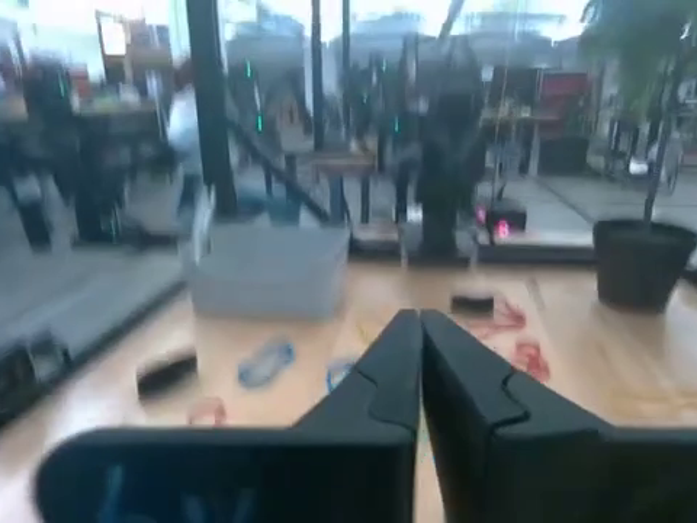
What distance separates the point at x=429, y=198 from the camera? 29.1 inches
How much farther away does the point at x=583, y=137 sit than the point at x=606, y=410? 114.0 inches
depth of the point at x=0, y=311 105.3 inches
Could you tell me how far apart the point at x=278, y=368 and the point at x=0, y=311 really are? 112.9 inches
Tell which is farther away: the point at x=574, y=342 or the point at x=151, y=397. the point at x=574, y=342
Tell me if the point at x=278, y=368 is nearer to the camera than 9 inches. no
